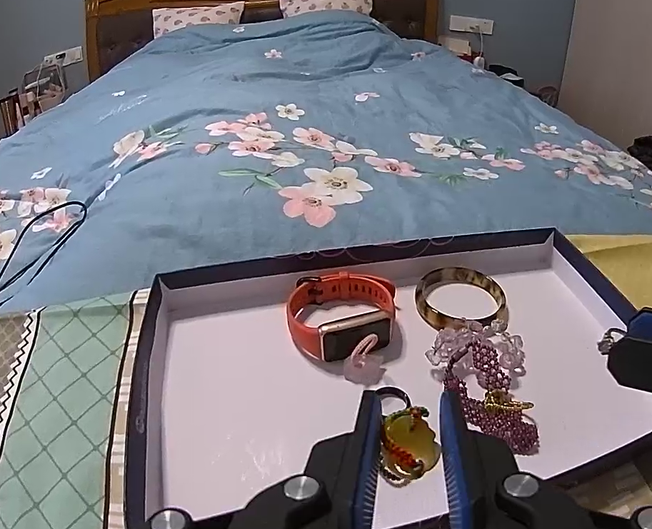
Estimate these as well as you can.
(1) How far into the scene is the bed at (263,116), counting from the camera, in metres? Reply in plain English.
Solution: The range from the camera to the bed at (263,116) is 0.793m.
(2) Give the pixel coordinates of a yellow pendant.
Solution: (406,439)
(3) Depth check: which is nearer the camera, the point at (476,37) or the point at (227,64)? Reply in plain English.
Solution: Of the point at (476,37) and the point at (227,64), nearest the camera position is the point at (227,64).
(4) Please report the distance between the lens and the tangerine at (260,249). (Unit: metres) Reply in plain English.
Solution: This photo doesn't show any tangerine.
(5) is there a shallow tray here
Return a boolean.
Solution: true
